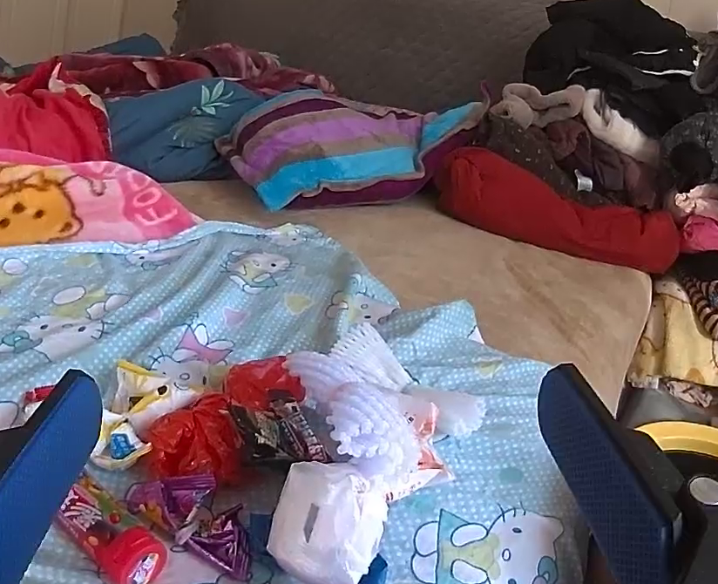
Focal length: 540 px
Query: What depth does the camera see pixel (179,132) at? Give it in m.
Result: 0.93
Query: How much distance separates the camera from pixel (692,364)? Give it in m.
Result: 0.88
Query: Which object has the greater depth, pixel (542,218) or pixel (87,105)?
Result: pixel (542,218)
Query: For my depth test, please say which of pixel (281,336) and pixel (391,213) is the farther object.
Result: pixel (391,213)
